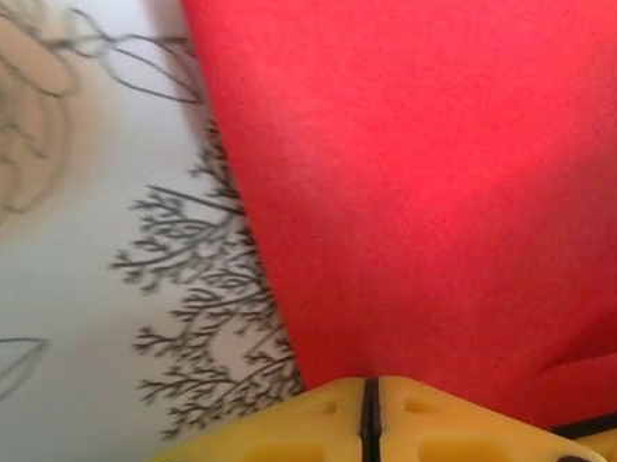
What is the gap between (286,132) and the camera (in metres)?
0.073

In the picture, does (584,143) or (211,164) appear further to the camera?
(584,143)

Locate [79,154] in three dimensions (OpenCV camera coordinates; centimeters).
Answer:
(-2.6, -0.9, 6.4)

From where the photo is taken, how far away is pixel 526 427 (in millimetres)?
70

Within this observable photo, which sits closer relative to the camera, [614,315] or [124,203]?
[124,203]

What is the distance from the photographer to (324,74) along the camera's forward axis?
7.2 cm

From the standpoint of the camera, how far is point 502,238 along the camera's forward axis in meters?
0.099

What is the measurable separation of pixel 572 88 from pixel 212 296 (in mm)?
73

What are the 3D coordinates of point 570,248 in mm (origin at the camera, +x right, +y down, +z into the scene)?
(54, 4, 109)

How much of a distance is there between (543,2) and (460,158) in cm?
3.0

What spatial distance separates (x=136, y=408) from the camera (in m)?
0.076

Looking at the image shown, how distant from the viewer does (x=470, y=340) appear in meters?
0.103

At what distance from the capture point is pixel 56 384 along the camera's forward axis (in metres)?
0.070

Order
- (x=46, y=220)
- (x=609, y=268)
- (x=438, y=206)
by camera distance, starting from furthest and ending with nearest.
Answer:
(x=609, y=268)
(x=438, y=206)
(x=46, y=220)

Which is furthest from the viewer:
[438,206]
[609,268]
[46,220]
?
[609,268]

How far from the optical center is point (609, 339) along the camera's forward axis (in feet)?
0.397

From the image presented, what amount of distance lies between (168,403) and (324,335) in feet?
0.080

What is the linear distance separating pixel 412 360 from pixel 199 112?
57 millimetres

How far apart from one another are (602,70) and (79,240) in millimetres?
95

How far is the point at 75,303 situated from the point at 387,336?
4.9 centimetres

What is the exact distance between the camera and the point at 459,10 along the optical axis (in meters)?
0.078

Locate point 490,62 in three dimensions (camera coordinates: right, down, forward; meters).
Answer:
(0.029, -0.027, 0.084)
